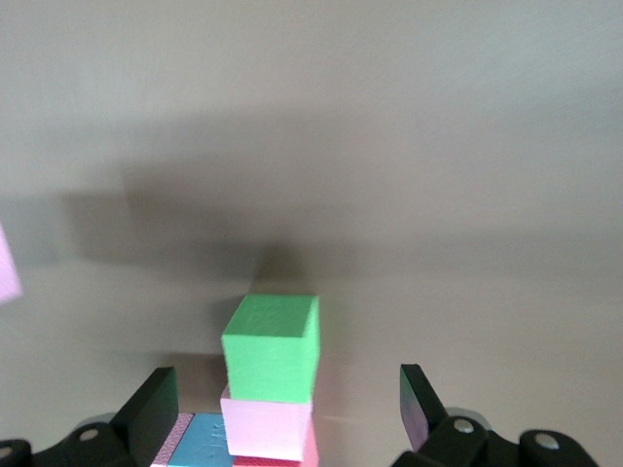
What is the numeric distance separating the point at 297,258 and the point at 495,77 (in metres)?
0.189

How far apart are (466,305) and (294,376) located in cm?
14.6

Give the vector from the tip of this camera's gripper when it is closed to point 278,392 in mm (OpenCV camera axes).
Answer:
(-15, 57, 114)

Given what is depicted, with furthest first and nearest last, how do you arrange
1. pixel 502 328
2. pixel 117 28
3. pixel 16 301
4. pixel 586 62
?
1. pixel 16 301
2. pixel 502 328
3. pixel 117 28
4. pixel 586 62

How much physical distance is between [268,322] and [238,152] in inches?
5.09

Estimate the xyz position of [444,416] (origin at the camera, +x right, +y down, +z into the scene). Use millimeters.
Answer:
(40, 55, 113)

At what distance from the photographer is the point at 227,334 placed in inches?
10.64

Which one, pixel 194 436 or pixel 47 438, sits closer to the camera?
pixel 194 436

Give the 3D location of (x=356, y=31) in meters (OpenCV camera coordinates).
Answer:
(0.028, -0.132, 0.243)

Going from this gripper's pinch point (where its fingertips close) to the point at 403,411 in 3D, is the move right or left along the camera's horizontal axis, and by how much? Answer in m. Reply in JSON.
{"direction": "right", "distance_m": 0.045}

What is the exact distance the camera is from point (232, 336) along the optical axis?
268 millimetres

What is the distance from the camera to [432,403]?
0.387ft

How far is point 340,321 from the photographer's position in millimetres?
319

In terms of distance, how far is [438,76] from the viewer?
0.246 meters

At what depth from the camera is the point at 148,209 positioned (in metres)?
0.307

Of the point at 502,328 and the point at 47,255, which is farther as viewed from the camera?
the point at 47,255

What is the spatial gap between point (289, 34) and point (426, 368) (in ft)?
0.929

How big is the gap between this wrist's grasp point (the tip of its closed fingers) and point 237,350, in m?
0.118

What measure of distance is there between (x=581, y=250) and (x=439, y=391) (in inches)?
6.42

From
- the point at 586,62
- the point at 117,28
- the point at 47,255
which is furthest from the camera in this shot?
the point at 47,255

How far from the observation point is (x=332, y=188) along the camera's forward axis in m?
0.281

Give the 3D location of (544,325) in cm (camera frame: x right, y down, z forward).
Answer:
(18.3, 7.2, 29.5)

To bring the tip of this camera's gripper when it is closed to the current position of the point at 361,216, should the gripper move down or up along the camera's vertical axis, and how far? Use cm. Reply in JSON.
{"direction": "up", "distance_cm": 7.4}

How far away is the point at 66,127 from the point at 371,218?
0.248m

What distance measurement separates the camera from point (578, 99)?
23.9 cm

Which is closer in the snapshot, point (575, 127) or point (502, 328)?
point (575, 127)

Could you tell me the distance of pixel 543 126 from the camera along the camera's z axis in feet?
0.811
